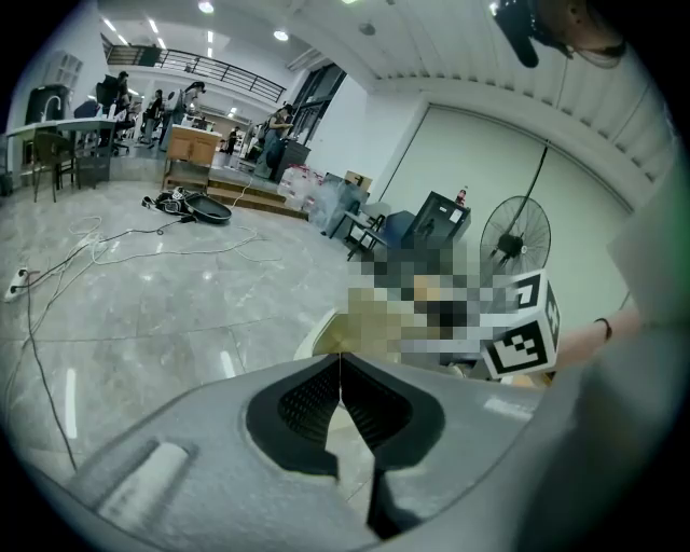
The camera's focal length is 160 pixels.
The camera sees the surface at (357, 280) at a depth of 1578 mm.
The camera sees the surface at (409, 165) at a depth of 2052 mm.
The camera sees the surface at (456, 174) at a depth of 1638 mm.
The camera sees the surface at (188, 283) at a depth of 658 mm.
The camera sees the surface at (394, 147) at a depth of 1962 mm.
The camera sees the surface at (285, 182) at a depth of 2233 mm.
